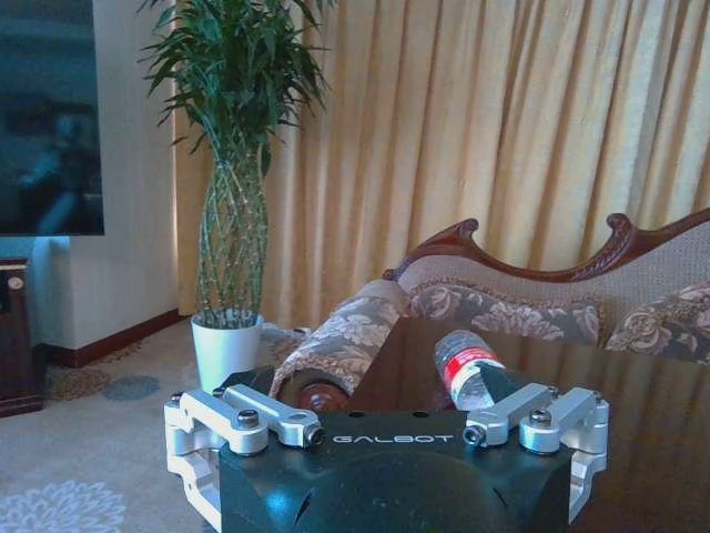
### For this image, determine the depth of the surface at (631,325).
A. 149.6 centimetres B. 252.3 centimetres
A.

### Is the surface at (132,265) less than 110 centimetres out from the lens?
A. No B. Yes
A.

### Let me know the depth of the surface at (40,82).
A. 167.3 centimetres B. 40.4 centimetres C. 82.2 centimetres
A.

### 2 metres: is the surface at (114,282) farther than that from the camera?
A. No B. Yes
B.

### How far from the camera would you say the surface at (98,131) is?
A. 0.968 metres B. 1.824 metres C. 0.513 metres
B.

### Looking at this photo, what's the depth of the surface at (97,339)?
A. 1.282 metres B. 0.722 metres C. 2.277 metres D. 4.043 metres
C.

